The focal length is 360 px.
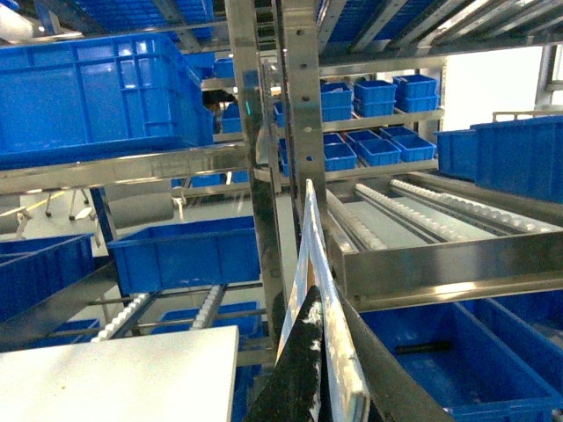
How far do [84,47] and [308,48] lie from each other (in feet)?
1.117

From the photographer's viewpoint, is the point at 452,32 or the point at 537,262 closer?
the point at 537,262

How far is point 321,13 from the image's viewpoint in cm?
86.6

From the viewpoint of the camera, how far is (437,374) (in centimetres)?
103.7

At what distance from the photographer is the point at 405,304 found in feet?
1.901

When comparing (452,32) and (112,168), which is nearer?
(112,168)

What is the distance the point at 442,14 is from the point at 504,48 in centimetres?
46.4

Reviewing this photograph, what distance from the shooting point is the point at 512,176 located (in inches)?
33.05

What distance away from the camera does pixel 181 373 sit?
0.587 meters

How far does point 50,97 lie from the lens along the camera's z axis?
1.786 ft

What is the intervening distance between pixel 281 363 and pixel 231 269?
1.060 metres

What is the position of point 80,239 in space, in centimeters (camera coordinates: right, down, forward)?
(-76.5, 7.8, 128.9)

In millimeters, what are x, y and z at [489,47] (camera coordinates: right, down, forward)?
(693, -595, 1231)

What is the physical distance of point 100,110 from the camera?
55.0 cm

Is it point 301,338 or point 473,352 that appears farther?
point 473,352

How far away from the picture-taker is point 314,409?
0.060 metres

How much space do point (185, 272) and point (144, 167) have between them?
1.981 ft
